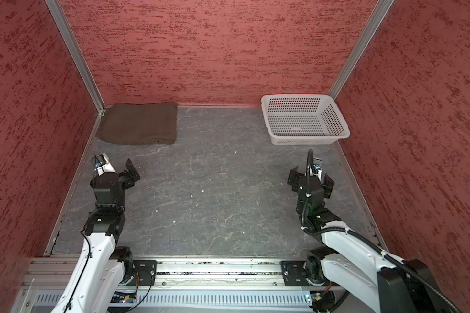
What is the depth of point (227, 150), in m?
1.064
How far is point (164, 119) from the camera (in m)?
1.182
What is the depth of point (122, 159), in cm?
103.7
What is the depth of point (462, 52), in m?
0.612
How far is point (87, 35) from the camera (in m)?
0.966
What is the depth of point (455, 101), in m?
0.628
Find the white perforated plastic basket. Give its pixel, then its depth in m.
(315, 119), 1.181 m
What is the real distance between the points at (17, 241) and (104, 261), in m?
0.386
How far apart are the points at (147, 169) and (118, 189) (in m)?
0.368
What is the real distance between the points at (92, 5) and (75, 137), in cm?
55.0
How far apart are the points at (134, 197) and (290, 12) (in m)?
0.932
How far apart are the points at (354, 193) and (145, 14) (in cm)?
111.2
